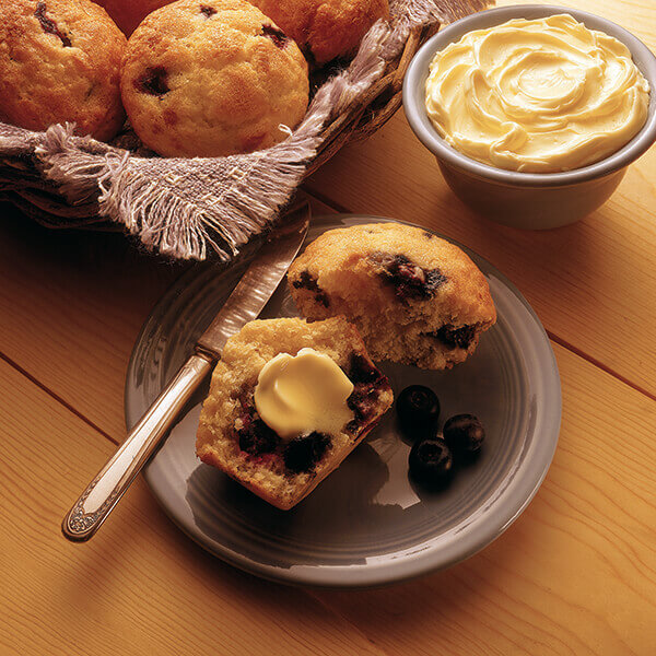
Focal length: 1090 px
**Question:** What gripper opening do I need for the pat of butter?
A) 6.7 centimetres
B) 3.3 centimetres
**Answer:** B

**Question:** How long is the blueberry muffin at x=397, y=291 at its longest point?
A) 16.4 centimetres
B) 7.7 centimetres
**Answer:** B

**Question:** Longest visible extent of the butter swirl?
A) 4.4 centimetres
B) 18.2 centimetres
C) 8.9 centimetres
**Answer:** C

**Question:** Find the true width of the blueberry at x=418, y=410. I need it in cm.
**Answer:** 1.6 centimetres

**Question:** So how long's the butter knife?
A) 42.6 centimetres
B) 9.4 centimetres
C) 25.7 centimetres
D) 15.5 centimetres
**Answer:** D

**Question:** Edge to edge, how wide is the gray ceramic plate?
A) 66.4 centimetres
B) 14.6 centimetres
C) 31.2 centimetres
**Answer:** B

